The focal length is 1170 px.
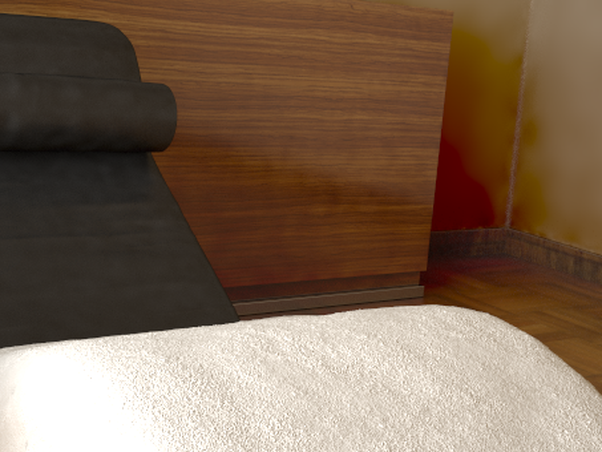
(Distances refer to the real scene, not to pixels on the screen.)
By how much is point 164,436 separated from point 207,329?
0.97ft

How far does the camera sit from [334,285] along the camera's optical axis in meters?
3.54

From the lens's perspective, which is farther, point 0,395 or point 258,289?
point 258,289

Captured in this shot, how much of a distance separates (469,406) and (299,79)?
2071 millimetres

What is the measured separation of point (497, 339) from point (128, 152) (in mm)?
986

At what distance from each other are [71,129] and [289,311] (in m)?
1.45

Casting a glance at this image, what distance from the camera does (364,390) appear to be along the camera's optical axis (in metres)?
1.27

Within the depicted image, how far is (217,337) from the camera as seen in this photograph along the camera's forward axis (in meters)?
1.35

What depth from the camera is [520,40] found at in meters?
4.35

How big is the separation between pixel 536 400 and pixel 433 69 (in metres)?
2.30

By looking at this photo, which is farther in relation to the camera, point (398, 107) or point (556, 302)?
point (556, 302)

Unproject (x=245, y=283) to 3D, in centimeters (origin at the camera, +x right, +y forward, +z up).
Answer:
(-15, 332, -15)

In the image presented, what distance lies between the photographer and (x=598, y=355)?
10.7 ft

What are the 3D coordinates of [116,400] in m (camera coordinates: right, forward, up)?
(-0.17, 1.17, -0.16)

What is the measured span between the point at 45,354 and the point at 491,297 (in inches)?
104

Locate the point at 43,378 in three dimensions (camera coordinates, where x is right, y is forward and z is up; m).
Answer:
(-0.26, 1.26, -0.15)

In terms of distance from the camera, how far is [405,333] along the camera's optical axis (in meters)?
1.42

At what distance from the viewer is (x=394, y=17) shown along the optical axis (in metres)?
3.42

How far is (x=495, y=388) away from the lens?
134 centimetres

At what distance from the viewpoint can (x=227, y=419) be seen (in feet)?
3.82

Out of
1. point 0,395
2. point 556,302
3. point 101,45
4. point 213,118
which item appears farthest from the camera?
point 556,302

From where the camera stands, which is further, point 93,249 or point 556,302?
point 556,302

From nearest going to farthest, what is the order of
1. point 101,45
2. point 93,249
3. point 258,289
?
point 93,249 → point 101,45 → point 258,289
